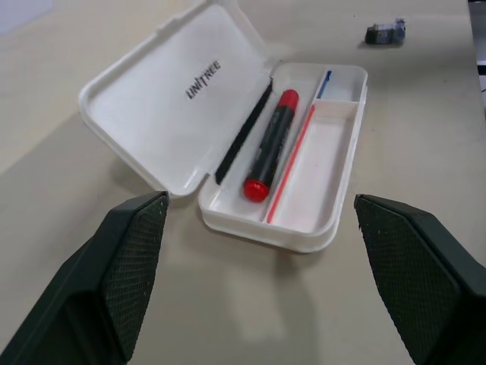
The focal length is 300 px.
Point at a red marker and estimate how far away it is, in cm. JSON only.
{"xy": [259, 182], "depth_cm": 19.8}
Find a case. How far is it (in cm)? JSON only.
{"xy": [183, 108], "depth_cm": 21.0}
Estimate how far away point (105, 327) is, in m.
0.061
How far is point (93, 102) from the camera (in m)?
0.165
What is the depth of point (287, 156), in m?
0.227
